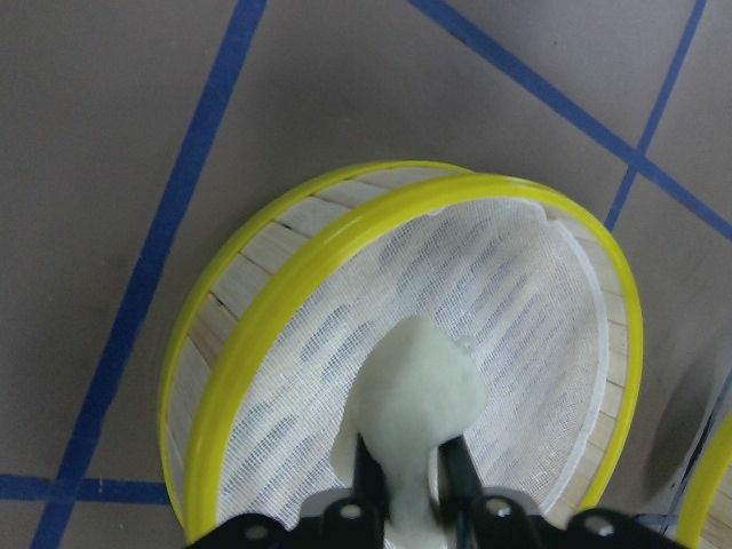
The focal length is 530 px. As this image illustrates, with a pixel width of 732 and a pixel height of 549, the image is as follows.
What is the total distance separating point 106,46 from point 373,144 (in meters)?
0.107

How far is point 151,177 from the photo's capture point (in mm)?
191

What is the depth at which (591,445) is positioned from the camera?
283 millimetres

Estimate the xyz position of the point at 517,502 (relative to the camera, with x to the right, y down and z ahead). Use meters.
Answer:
(0.032, 0.050, 0.116)

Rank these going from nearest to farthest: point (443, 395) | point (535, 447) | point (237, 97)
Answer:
point (443, 395), point (237, 97), point (535, 447)

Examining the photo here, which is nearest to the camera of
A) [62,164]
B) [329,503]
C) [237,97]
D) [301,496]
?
[329,503]

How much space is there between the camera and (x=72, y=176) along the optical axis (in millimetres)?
179

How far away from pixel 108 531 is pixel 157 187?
14.1 cm

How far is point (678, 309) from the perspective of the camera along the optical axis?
0.388 metres

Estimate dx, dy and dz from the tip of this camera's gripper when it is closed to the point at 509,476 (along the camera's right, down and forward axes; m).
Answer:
(0.063, 0.051, 0.125)

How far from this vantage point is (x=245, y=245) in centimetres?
20.1

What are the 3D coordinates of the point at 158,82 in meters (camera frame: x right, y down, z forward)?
(-0.075, -0.067, 0.185)

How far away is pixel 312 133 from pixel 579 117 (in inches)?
6.25

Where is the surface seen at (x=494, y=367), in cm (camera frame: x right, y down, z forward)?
(6.2, 4.7, 26.5)

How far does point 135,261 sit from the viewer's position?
195 millimetres

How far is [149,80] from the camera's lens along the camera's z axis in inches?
7.23

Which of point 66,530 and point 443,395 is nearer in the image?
point 443,395

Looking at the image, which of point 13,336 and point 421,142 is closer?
point 13,336

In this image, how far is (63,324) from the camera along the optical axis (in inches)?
7.43

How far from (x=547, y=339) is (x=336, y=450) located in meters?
0.156

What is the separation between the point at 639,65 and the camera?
304 millimetres

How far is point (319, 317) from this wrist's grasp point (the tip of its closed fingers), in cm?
7.1

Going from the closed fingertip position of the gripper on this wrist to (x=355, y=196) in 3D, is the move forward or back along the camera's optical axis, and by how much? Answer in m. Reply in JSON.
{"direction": "forward", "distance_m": 0.032}

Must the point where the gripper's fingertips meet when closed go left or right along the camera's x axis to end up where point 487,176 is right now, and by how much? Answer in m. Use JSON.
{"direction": "right", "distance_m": 0.031}

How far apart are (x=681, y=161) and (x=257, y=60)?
28.5 centimetres

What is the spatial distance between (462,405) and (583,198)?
0.206 meters
